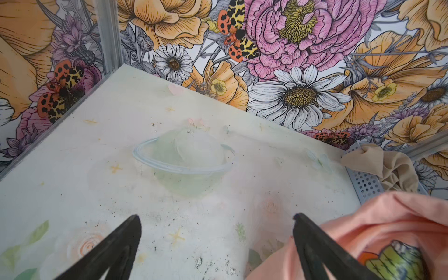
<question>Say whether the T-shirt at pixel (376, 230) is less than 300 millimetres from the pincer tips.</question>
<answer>yes</answer>
